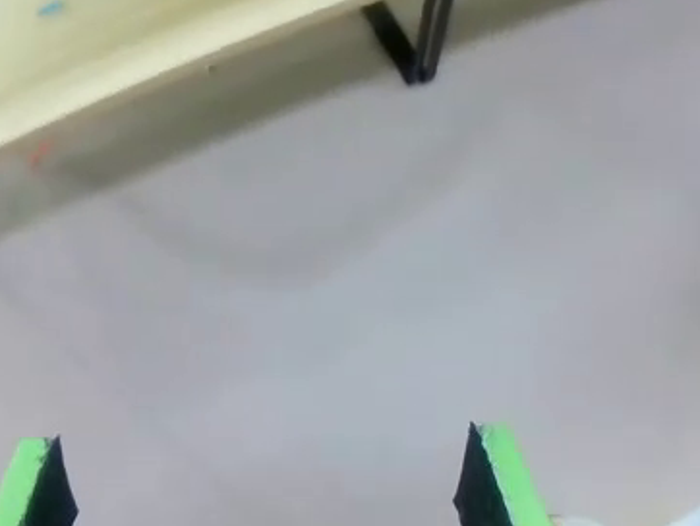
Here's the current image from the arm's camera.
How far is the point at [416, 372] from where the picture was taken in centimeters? 53.6
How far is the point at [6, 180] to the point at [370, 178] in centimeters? 31.4
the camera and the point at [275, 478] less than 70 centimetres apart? yep
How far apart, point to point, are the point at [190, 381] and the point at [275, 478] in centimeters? 9.9
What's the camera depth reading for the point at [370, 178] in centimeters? 57.0
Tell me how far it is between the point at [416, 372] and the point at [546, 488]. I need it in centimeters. 14.0
